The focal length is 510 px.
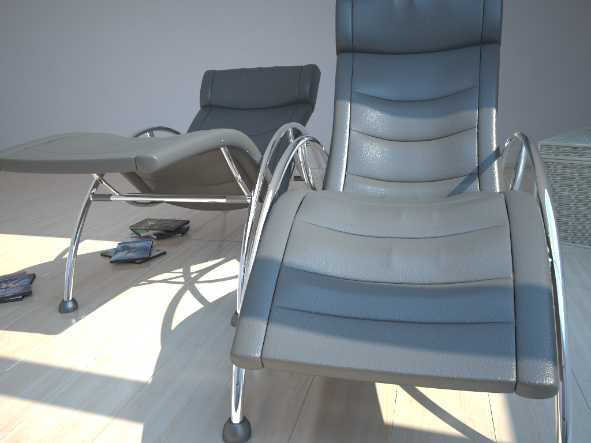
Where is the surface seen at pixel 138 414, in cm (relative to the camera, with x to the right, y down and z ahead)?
(-44, 54, 142)

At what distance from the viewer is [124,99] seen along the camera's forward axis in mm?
5380

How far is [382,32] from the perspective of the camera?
7.60ft

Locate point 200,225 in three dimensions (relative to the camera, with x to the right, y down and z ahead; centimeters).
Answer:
(-61, 2, 327)

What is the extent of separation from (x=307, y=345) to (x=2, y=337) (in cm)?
143

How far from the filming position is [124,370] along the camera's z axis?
165cm

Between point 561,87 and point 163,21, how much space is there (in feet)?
12.2

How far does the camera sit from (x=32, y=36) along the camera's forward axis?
545 cm

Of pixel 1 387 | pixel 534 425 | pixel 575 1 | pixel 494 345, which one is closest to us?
pixel 494 345

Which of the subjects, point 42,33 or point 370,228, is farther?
point 42,33

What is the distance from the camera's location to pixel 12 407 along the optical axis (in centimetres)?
148

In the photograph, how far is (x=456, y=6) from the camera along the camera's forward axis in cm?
223

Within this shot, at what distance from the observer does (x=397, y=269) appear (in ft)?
3.92

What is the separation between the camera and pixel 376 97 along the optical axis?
88.8 inches

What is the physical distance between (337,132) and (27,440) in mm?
1552

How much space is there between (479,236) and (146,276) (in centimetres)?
170

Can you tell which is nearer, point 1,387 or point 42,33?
point 1,387

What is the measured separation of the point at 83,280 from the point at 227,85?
1.47 meters

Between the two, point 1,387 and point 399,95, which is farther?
point 399,95

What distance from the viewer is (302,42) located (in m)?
4.76

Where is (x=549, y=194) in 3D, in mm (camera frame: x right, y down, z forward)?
(667, -72, 1342)

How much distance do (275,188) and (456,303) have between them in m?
0.68

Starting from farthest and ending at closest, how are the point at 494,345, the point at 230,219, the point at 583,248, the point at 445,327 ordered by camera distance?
the point at 230,219 → the point at 583,248 → the point at 445,327 → the point at 494,345
